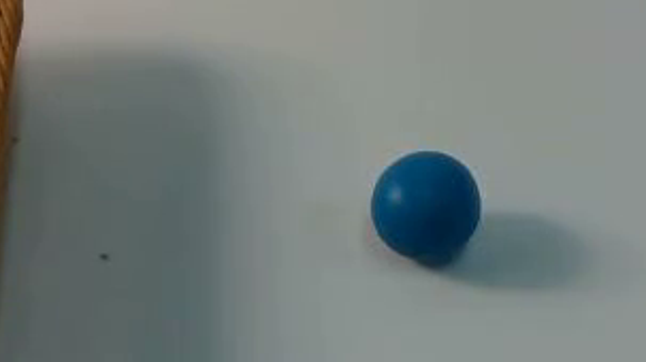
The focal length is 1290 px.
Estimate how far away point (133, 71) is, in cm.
60.6
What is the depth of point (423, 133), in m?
0.58
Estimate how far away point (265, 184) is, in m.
0.56
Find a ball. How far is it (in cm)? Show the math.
Pixel: (425, 205)
Edges: (401, 256), (451, 157)
Size in pixels = √((451 − 401)² + (256 − 157)²) = 111 px
Real size ≈ 4.3 cm
Depth = focal length × real size / size in pixels = 1290 × 4.3 / 111 = 50.0 cm
